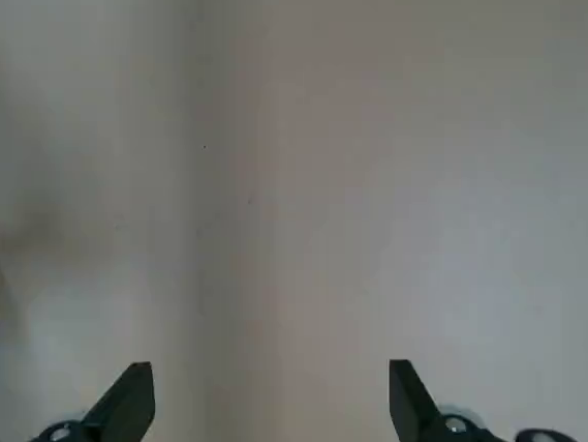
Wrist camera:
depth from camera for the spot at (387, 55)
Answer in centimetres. About 56.0 cm.
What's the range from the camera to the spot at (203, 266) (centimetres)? About 59.5 cm.
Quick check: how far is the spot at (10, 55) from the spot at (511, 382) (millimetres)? About 880 mm.
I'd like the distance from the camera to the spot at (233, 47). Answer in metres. About 0.558 m.
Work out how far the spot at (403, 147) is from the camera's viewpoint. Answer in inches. About 22.6 in.
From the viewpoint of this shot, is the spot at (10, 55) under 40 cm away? No.
